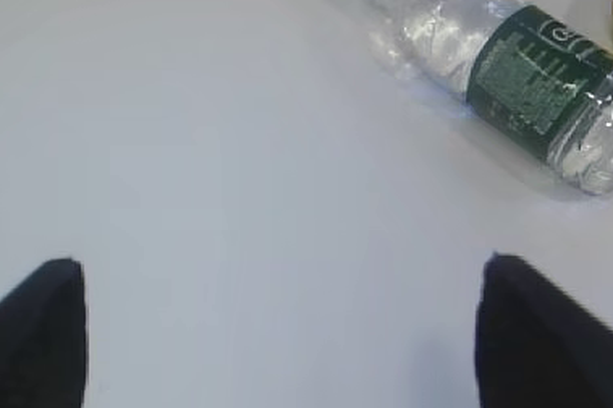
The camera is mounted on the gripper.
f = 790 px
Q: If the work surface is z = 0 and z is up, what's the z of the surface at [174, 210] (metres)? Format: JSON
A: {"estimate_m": 0.000}
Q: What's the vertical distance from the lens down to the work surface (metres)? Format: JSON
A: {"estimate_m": 0.336}
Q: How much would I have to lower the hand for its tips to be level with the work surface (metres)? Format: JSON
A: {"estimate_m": 0.222}
